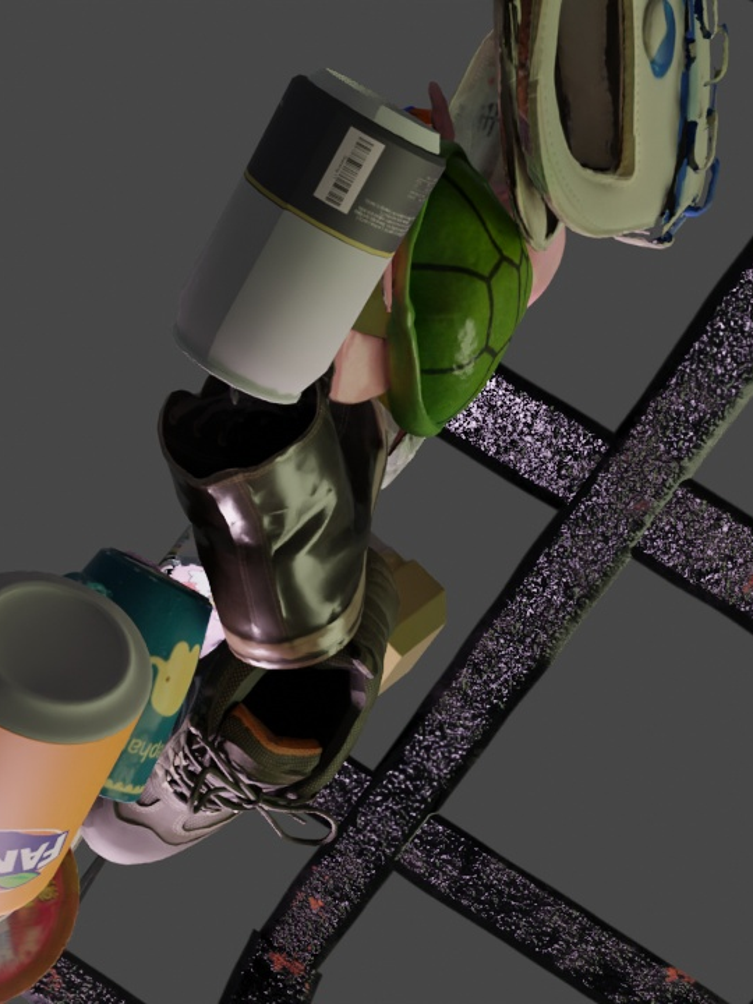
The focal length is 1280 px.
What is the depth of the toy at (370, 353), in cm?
63.1
